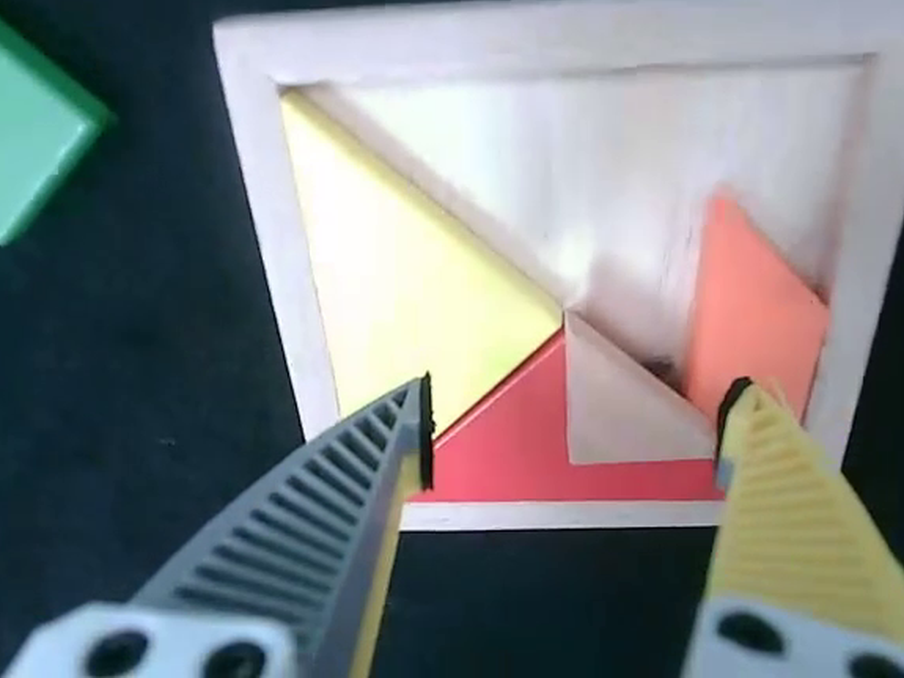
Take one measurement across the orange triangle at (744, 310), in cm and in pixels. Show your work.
True size ≈ 2.9 cm
Opposite edges: (695, 304), (827, 321)
Size in pixels = √((827 − 695)² + (321 − 304)²) = 133 px
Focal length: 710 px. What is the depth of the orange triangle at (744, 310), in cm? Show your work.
Depth = focal length × true size / size in pixels = 710 × 2.9 / 133 = 15.5 cm
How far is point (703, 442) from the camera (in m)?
0.170
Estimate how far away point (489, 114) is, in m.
0.140
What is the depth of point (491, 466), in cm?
17.6
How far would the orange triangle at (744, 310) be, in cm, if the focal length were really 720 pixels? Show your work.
Depth = focal length × true size / size in pixels = 720 × 2.9 / 133 = 15.7 cm
